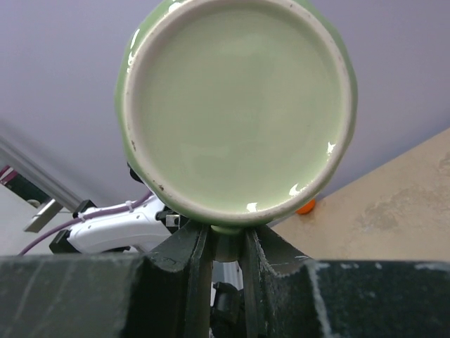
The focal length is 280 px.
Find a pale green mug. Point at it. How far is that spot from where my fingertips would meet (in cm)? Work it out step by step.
Where the fingertips would meet: at (227, 206), depth ≈ 14.9 cm
Pale green mug: at (236, 93), depth ≈ 8.3 cm
Ahead = object depth - fingertip depth = 8.3 - 14.9 = -6.6 cm
Right of the fingertips ≈ 0.3 cm
Down from the fingertips ≈ -4.2 cm
Straight-line distance = √(ahead² + right² + down²) = √((-6.6)² + 0.3² + (-4.2)²) = 7.8 cm
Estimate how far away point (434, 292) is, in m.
0.03
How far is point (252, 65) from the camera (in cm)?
8.1
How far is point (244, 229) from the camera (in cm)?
10.3
